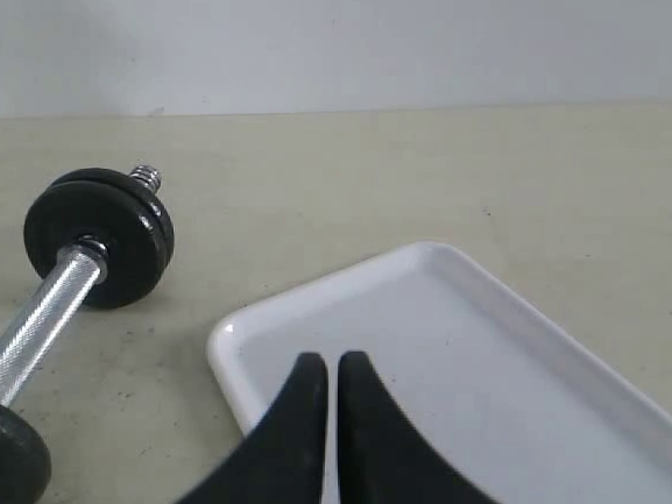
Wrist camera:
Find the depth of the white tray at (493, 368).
I'd say 337 millimeters.

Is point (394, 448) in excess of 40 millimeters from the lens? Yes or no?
yes

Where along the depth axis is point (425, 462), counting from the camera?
Point (425, 462) sits about 77 millimeters away.

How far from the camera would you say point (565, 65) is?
Looks like 617 millimeters.

